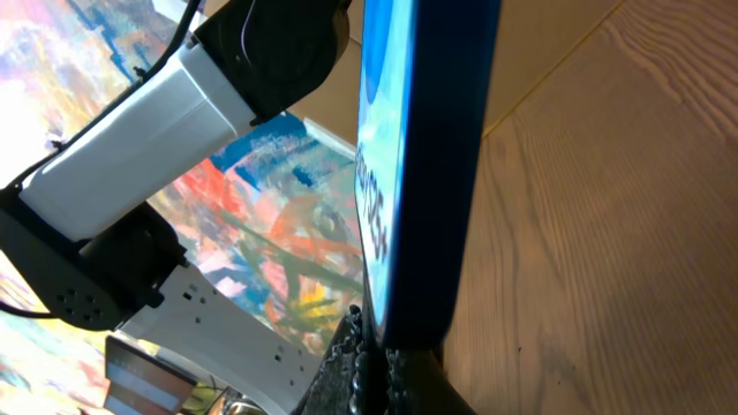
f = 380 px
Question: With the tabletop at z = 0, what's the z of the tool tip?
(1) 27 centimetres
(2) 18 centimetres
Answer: (1) 27 centimetres

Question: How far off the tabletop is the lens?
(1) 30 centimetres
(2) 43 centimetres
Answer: (1) 30 centimetres

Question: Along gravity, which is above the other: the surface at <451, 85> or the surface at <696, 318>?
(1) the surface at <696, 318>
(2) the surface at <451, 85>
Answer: (2) the surface at <451, 85>

